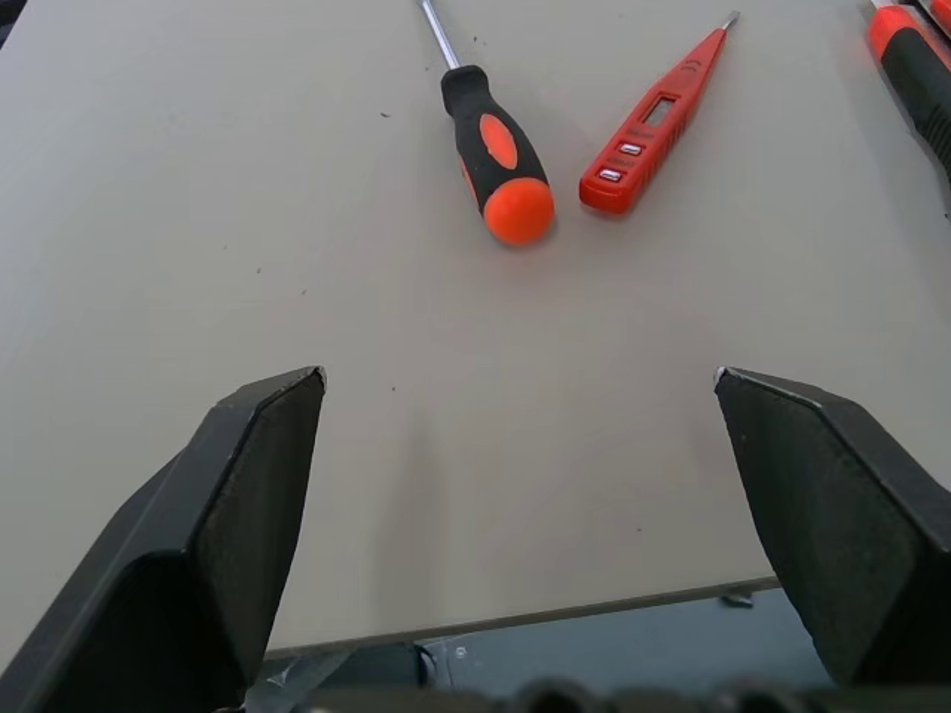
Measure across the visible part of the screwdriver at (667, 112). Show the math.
Actual span ≈ 1.7 cm
Edges: (644, 95), (685, 125)
Span in the image = √((685 − 644)² + (125 − 95)²) = 51 px
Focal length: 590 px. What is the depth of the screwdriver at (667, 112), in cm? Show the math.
Depth = focal length × actual span ÷ span in the image = 590 × 1.7 ÷ 51 = 19.7 cm
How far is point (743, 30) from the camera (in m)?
0.217
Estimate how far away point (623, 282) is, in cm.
17.0
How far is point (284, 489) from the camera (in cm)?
8.2
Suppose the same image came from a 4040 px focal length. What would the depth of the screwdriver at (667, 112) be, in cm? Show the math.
Depth = focal length × actual span ÷ span in the image = 4040 × 1.7 ÷ 51 = 134.7 cm
